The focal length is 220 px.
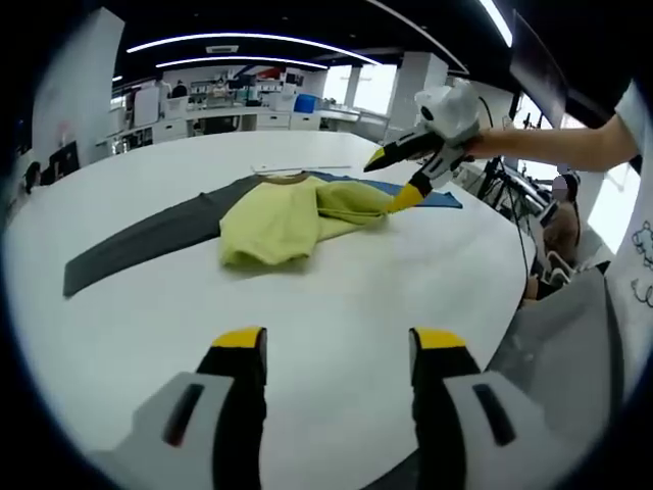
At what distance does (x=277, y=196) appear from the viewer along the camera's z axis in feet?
1.292

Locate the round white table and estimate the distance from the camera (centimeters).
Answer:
(306, 315), 21.2 centimeters

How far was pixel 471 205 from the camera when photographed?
2.046ft

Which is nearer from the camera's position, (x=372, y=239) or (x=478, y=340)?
(x=478, y=340)

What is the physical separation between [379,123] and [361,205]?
106.89 inches

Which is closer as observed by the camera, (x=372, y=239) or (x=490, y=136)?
(x=490, y=136)

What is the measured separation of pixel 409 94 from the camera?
3.552m

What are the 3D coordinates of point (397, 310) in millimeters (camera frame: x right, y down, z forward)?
(72, 83, 236)

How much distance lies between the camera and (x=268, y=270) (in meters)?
0.252

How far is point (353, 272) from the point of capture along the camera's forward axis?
0.910ft

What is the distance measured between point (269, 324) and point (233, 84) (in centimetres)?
640.6

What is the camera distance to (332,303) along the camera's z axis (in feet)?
0.757

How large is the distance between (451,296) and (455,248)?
14.3 cm

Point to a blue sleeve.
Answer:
(423, 198)

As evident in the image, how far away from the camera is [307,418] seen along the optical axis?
0.418ft

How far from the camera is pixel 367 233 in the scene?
1.166 ft

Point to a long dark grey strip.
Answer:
(143, 240)

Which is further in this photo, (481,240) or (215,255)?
(481,240)

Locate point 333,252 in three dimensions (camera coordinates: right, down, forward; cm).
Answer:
(-0.4, 1.8, 30.0)

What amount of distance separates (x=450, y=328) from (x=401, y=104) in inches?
189.59
